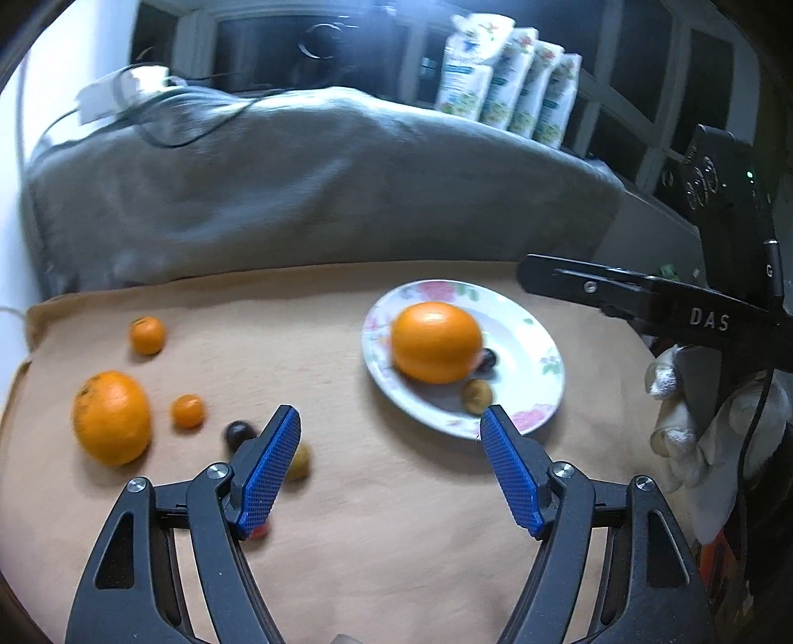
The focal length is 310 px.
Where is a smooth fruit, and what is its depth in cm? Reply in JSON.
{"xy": [436, 338], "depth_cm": 21.0}
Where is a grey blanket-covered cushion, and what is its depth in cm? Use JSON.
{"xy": [320, 175], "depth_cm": 24.5}
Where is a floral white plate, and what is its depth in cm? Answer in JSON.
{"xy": [527, 379], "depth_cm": 25.3}
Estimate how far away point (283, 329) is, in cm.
26.8
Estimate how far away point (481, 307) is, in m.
0.31
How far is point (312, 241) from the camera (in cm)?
28.5
